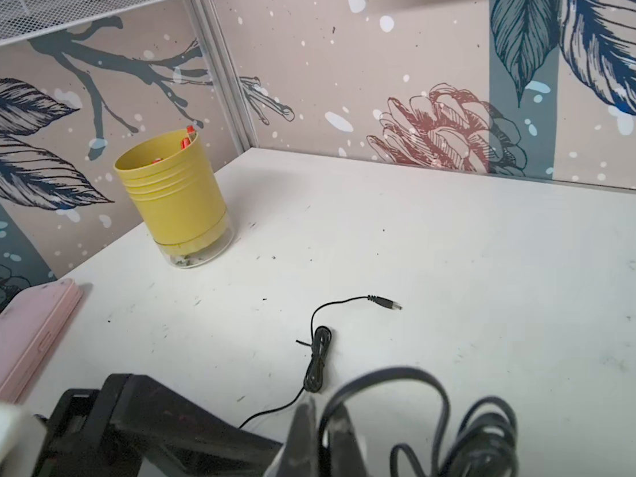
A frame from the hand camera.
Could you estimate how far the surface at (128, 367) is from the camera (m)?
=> I'd estimate 0.443 m.
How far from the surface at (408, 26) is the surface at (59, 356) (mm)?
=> approx 623 mm
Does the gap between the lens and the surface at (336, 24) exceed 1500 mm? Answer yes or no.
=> No.
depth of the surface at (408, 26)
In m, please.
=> Its depth is about 0.552 m.
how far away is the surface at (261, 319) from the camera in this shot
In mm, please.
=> It's roughly 447 mm from the lens.
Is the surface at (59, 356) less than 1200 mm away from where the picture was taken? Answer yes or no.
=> Yes.
